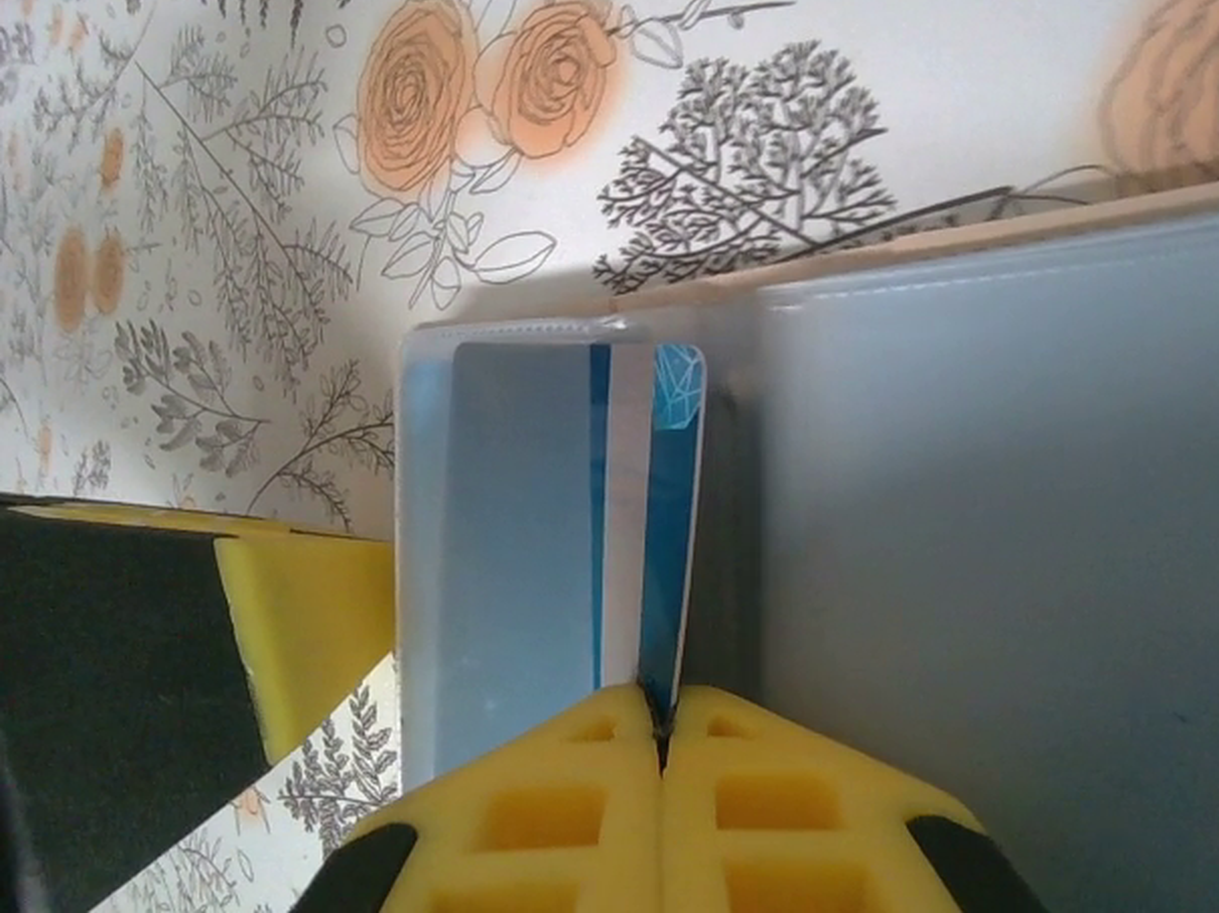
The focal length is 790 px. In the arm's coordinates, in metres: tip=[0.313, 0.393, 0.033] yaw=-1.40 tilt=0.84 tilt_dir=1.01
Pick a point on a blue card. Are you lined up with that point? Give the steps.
Blue card: pixel (641, 492)
Going straight down, the gripper lands at: (732, 701)
Gap right in the picture ≈ -0.001 m
Gap up in the picture ≈ 0.028 m
Picture right, in the arm's axes = (cos(yaw), sin(yaw)) = (cos(-1.40), sin(-1.40)) = (0.170, -0.985)
Picture up, in the arm's axes = (-sin(yaw), cos(yaw)) = (0.985, 0.170)
Move = gap right × picture right + gap up × picture up = -0.001 × (0.170, -0.985) + 0.028 × (0.985, 0.170) = (0.027, 0.006) m
Target = tip + move = (0.313, 0.393) + (0.027, 0.006) = (0.340, 0.399) m
Distance to move = √(0.027² + 0.006²) = 0.028 m
Lined up (within 0.02 m)? 0.028 ≥ 0.02, so no
